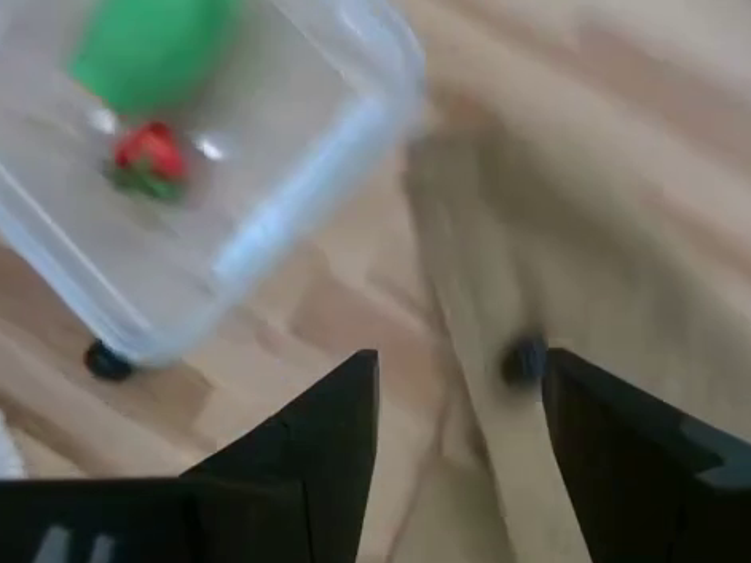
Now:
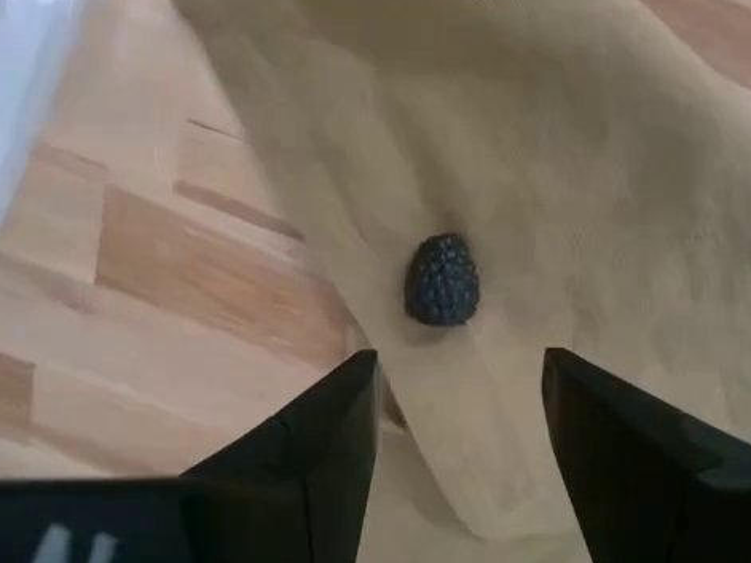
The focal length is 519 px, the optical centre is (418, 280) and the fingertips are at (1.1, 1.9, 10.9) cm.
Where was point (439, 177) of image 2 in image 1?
[534, 290]
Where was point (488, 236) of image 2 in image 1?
[560, 330]
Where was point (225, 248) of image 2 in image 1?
[385, 320]
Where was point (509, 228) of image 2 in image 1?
[574, 326]
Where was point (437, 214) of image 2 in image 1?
[529, 312]
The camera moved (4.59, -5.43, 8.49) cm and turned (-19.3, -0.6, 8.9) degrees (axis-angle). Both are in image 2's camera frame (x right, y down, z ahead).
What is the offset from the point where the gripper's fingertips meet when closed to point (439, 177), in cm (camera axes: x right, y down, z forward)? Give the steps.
In image 1: (534, 290)
Lens distortion: small
Corrected for the turn = (534, 290) rotated by (19.3, 0.6, -8.9) degrees = (533, 90)
Shift in x = 533 - 439 = 94 px
Pixels from centre = 533 - 418 = 115 px
Depth = (focal length × move right - pixels from centre × move ahead) / shift = (519 × 4.59 - 115 × 8.49) / 94 = (2382.21 - 976.35) / 94 = 1405.86 / 94 = 15.0 cm
Right of the camera = (x - centre x) × depth / focal length = (439 - 418) × 15.0 / 519 = 0.6 cm
Down from the camera = (y - centre y) × depth / focal length = (177 - 280) × 15.0 / 519 = -3.0 cm
Offset = (right, down, depth) - fingertips = (0.6, -3.0, 15.0) - (1.1, 1.9, 10.9) = (-0.5, -4.9, 4.1) cm
Is that point where the fingertips would close? no
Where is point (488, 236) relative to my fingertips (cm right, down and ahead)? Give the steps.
In image 1: (560, 330)
Lens distortion: small
Corrected for the turn = (560, 330) rotated by (19.3, 0.6, -8.9) degrees = (563, 129)
Shift in y = 129 - 236 = -107 px
Pixels from centre = 129 - 280 = -151 px
Depth = (focal length × move down - pixels from centre × move ahead) / shift = (519 × (-5.43) - (-151) × 8.49) / (-107) = (-2818.17 - (-1281.99)) / (-107) = -1536.18 / (-107) = 14.4 cm
Right of the camera = (x - centre x) × depth / focal length = (488 - 418) × 14.4 / 519 = 1.9 cm
Down from the camera = (y - centre y) × depth / focal length = (236 - 280) × 14.4 / 519 = -1.2 cm
Offset = (right, down, depth) - fingertips = (1.9, -1.2, 14.4) - (1.1, 1.9, 10.9) = (0.8, -3.1, 3.5) cm
Is that point where the fingertips would close? no
